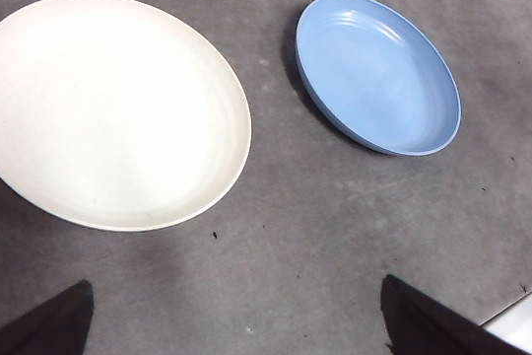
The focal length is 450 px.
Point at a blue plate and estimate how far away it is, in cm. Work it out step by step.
Position in the image: (378, 73)
Endpoints: (305, 7), (445, 146)
Apparent span = √((445 - 305)² + (146 - 7)²) = 197 px
Real span ≈ 19.8 cm
Distance = focal length × real span / apparent span = 450 × 19.8 / 197 = 45.2 cm
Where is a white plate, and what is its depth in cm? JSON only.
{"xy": [108, 109], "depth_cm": 34.6}
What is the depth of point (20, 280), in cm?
27.5
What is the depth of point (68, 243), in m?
0.29
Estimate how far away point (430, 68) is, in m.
0.51
